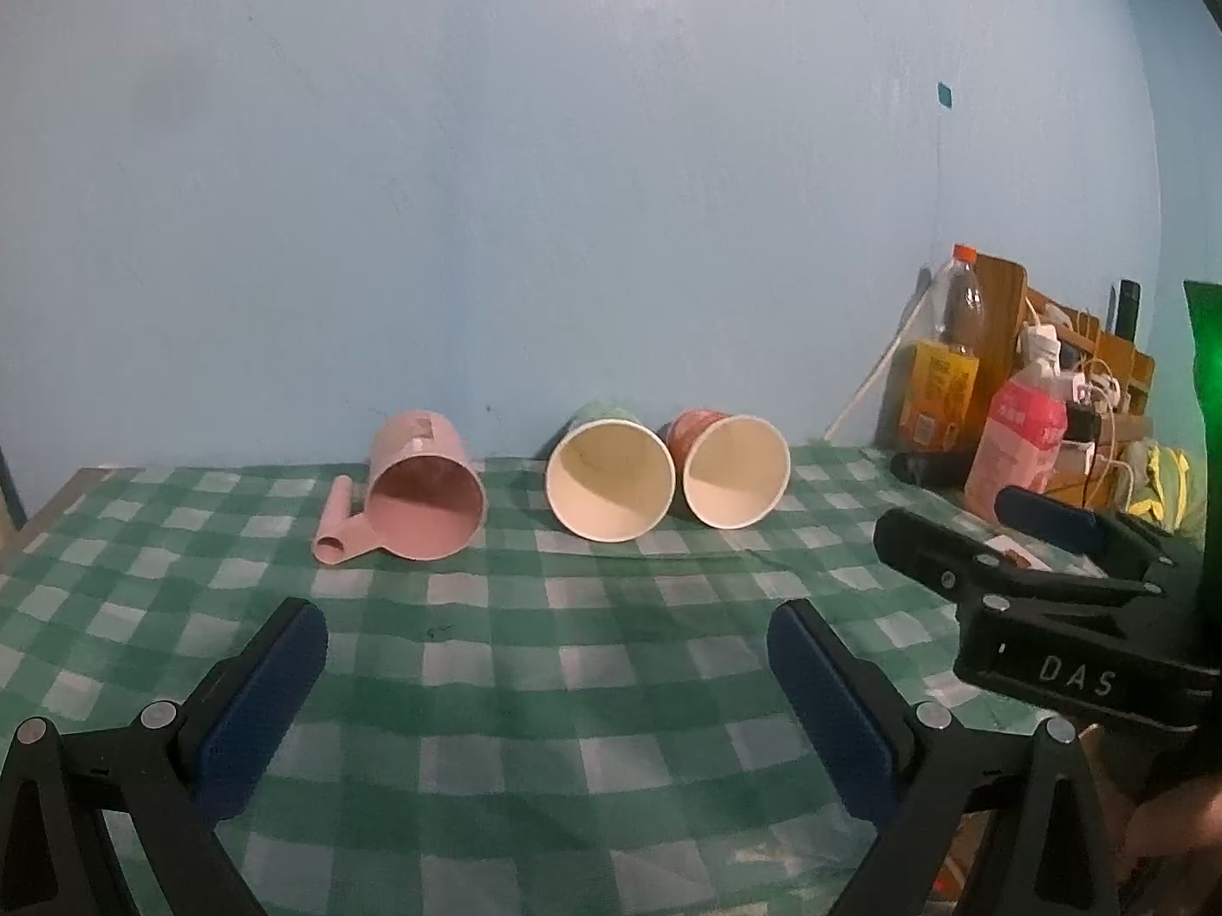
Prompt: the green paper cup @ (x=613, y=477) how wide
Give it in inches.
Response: approx. 4 inches

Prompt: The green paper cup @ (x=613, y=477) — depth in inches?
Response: approx. 15 inches

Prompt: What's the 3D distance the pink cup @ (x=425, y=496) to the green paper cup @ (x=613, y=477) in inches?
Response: approx. 6 inches

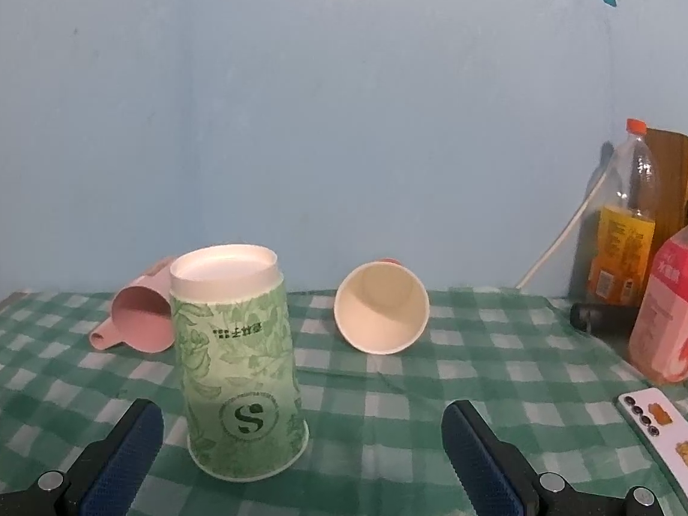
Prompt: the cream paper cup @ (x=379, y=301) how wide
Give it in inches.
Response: approx. 4 inches

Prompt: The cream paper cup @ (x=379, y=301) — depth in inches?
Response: approx. 16 inches

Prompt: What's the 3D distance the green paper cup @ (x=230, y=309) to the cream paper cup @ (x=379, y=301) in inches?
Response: approx. 10 inches

